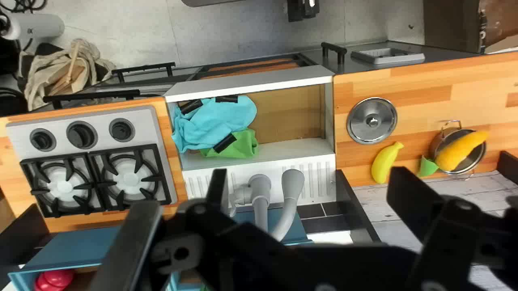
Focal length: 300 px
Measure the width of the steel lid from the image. About 99 millimeters across.
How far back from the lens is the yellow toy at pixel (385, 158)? Close to 616 millimeters.
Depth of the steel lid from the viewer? Roughly 587 millimeters from the viewpoint.
